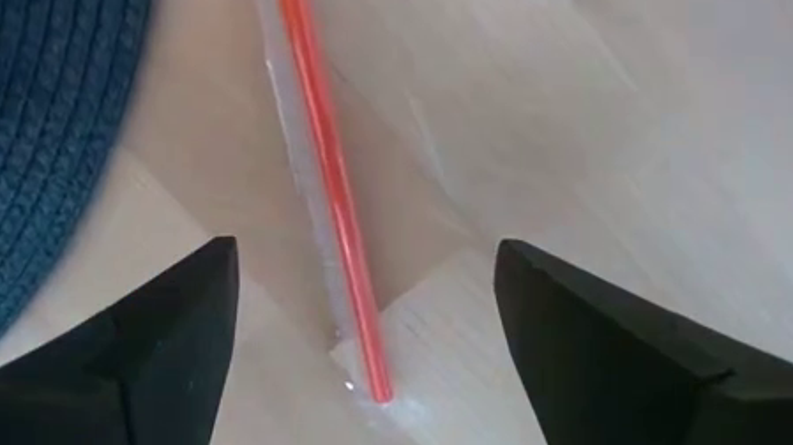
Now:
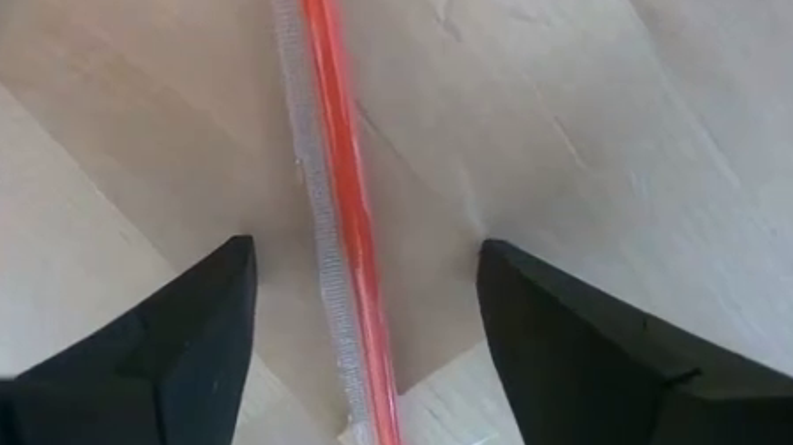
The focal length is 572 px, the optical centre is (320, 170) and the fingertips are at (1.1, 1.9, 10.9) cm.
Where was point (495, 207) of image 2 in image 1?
[448, 138]
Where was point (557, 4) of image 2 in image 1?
out of view
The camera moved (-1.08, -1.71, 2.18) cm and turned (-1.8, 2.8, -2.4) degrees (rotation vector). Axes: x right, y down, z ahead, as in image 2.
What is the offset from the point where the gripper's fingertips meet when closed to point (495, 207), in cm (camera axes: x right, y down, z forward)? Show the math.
Same point in image 1: (448, 138)
Lens distortion: small
With the camera's turn undone = (448, 138) rotated by (1.8, -2.8, 2.4) degrees = (421, 125)
Shift in y = 125 − 207 = -82 px
Pixels from centre = 125 − 170 = -45 px
Depth = (focal length × move down − pixels from centre × move ahead) ÷ shift = (572 × (-1.71) − (-45) × 2.18) ÷ (-82) = (-978.12 − (-98.1)) ÷ (-82) = -880.02 ÷ (-82) = 10.7 cm
Right of the camera = (x − centre x) × depth ÷ focal length = (495 − 320) × 10.7 ÷ 572 = 3.3 cm
Down from the camera = (y − centre y) × depth ÷ focal length = (207 − 170) × 10.7 ÷ 572 = 0.7 cm
From the fingertips = (right, down, depth) − fingertips = (3.3, 0.7, 10.7) − (1.1, 1.9, 10.9) = (2.2, -1.2, -0.2) cm
Would the fingertips close on that exact spot? maybe
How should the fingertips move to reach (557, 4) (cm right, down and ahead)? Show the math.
Same point in image 1: out of view, so can't triangulate
Depth by eye ≈ 10.4 cm
Right of the camera = (x − centre x) × depth ÷ focal length = (557 − 320) × 10.4 ÷ 572 = 4.3 cm
Down from the camera = (y − centre y) × depth ÷ focal length = (4 − 170) × 10.4 ÷ 572 = -3.0 cm
From the fingertips = (right, down, depth) − fingertips = (4.3, -3.0, 10.4) − (1.1, 1.9, 10.9) = (3.2, -4.9, -0.5) cm
Would the fingertips close on that exact spot? no
